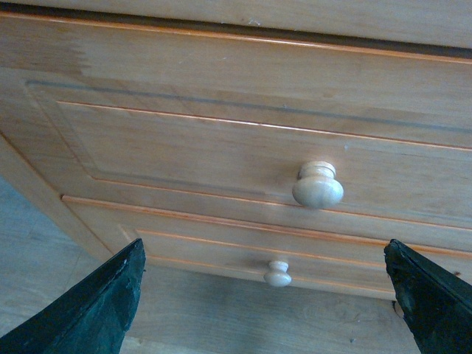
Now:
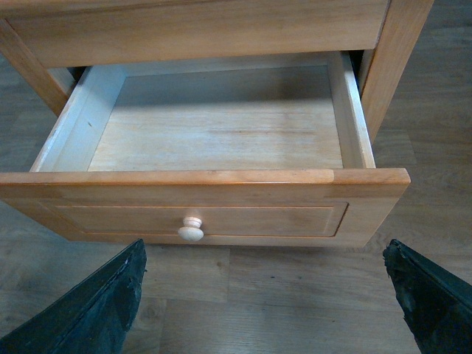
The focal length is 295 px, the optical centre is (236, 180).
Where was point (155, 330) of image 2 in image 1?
out of view
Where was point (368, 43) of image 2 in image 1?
out of view
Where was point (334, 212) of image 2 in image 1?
out of view
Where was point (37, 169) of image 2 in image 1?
out of view
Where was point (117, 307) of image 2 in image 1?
on the gripper
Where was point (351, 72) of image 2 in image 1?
out of view
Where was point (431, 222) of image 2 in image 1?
out of view
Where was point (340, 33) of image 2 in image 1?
out of view
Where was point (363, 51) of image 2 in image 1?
out of view
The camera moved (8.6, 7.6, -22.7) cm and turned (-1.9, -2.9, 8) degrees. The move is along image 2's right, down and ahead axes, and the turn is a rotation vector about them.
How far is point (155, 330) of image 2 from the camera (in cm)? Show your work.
Same point in image 1: out of view, so can't triangulate
Depth by eye ≈ 55.4 cm
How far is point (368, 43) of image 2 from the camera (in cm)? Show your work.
Same point in image 1: out of view, so can't triangulate
Depth by eye ≈ 29.1 cm
